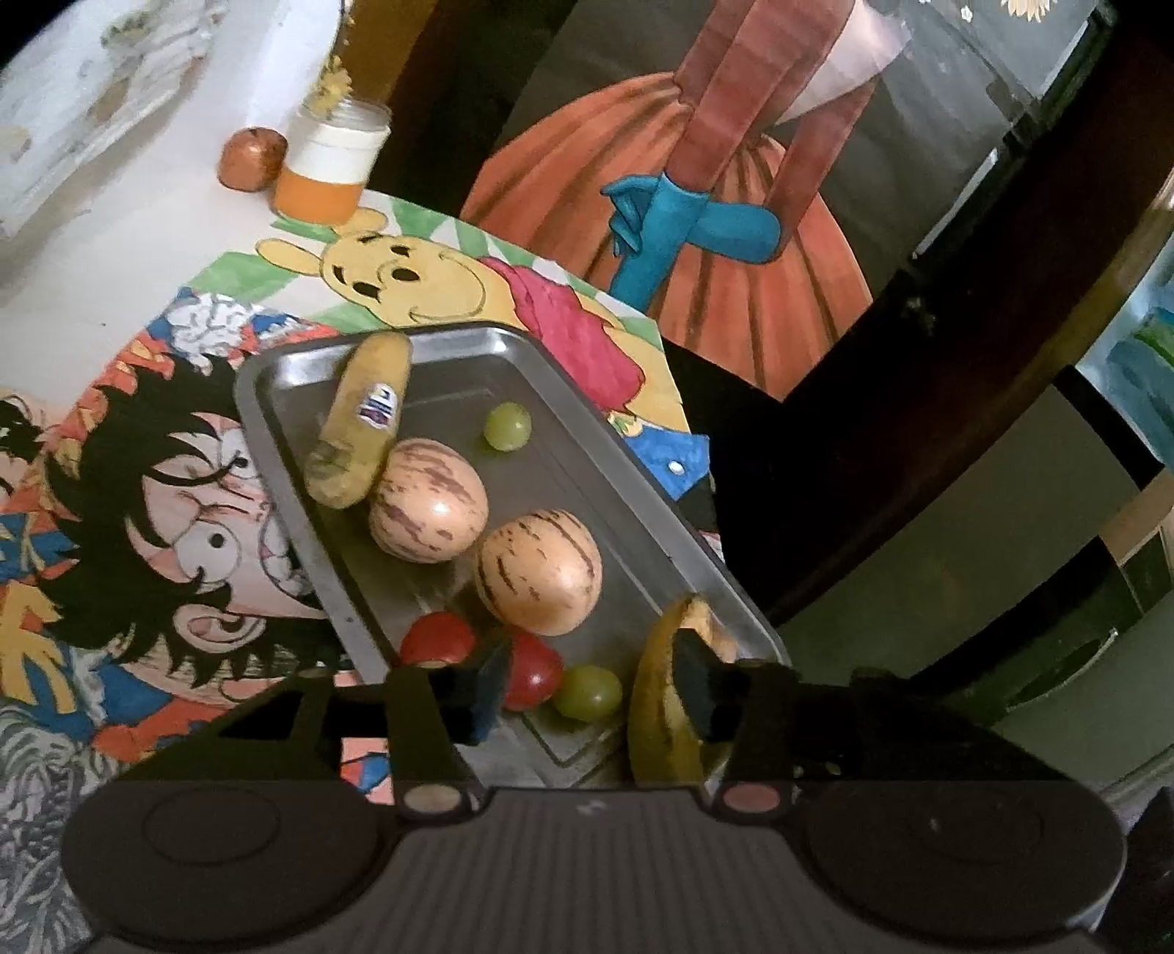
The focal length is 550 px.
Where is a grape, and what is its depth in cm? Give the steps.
Location: (588, 694)
Edge pixels: (577, 722), (600, 666)
Size in the image = √((600 − 577)² + (722 − 666)²) = 61 px
Physical size ≈ 2.4 cm
Distance = focal length × physical size / size in the image = 550 × 2.4 / 61 = 21.6 cm
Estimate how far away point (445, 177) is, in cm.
59.7
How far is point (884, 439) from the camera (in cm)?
76.1
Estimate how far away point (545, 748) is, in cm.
19.6
